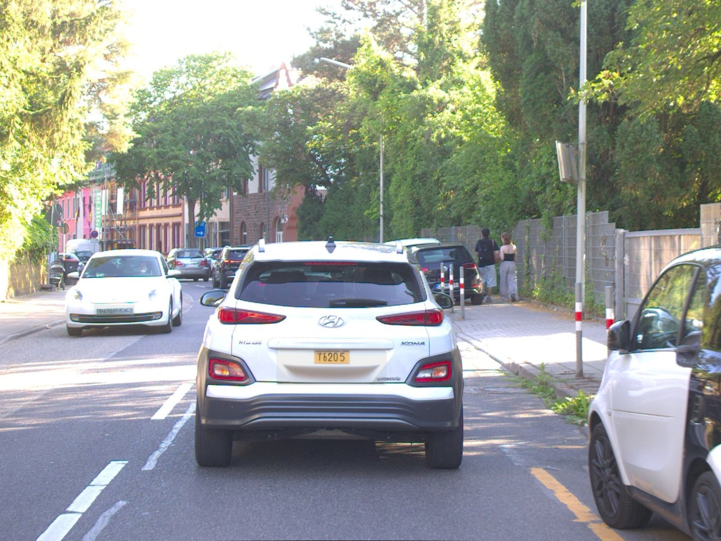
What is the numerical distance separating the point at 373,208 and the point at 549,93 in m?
33.9

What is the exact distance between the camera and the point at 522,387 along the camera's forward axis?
1729cm

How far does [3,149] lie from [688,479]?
97.7 ft

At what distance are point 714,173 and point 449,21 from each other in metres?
23.4

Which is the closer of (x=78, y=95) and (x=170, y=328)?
(x=170, y=328)

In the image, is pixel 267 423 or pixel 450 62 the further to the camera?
pixel 450 62

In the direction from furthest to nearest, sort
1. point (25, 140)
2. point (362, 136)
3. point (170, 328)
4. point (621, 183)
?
point (362, 136) > point (25, 140) > point (621, 183) > point (170, 328)

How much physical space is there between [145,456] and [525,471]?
2.75 m

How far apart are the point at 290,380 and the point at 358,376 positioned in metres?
0.42

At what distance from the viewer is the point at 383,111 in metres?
61.4

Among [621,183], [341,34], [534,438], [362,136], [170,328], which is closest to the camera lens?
[534,438]

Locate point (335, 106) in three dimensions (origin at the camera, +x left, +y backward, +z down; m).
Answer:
(1.11, -67.82, -7.15)

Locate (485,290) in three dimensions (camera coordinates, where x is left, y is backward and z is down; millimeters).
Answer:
(-2786, -34440, 437)

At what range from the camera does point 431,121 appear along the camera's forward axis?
51.3 metres

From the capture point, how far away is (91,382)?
17.6 meters

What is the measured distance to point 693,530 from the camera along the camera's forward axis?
7963mm

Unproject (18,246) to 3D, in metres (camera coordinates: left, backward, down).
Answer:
(9.28, -41.73, -0.64)

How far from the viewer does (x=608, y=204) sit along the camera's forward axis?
98.6 ft

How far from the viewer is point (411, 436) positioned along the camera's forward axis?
380 inches

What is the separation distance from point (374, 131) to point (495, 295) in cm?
3281

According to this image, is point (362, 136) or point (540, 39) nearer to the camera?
point (540, 39)

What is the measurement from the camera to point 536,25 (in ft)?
107

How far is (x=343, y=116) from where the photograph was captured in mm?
67191
